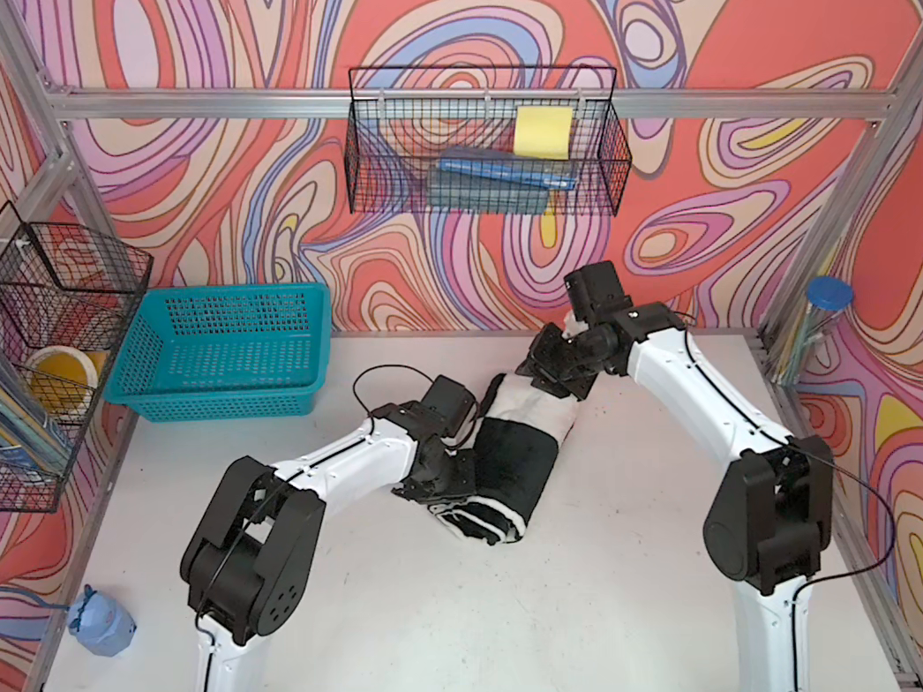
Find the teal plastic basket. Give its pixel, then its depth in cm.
(260, 358), 119.4 cm
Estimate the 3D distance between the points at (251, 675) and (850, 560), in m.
0.870
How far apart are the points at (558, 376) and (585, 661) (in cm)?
38.4
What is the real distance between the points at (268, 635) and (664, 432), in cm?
77.7
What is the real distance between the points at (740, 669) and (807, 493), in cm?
22.2
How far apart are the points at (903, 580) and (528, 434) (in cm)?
57.5
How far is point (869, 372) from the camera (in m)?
0.990
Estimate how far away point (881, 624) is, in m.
0.901
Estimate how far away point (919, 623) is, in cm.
90.3
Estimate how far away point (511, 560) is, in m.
0.938
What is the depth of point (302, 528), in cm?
52.1
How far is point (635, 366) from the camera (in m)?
0.691
